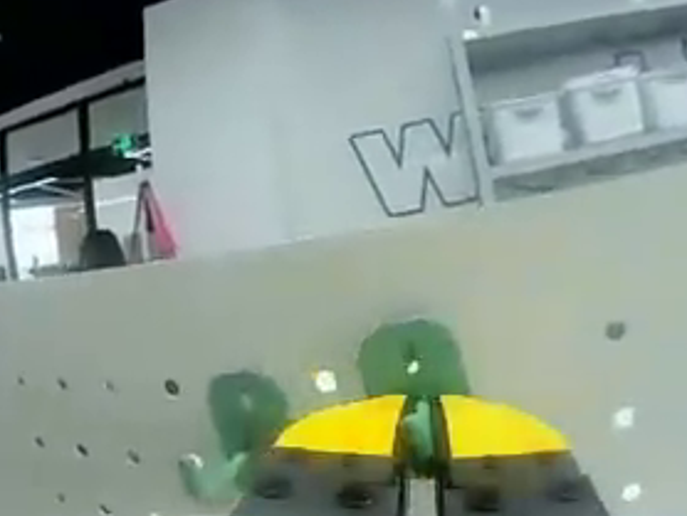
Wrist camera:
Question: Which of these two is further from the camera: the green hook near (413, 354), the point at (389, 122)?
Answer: The point at (389, 122)

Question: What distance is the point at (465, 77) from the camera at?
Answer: Approx. 1.89 meters

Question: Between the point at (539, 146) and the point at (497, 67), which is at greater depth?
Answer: The point at (497, 67)

